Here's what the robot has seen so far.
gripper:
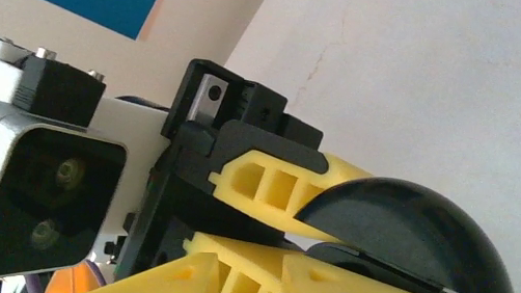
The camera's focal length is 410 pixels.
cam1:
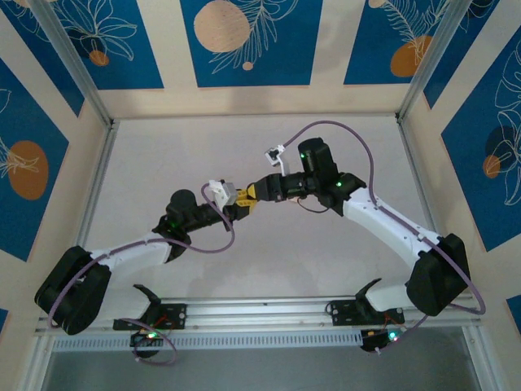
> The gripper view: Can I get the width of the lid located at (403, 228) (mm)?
The lid located at (403, 228) measures 17 mm across.
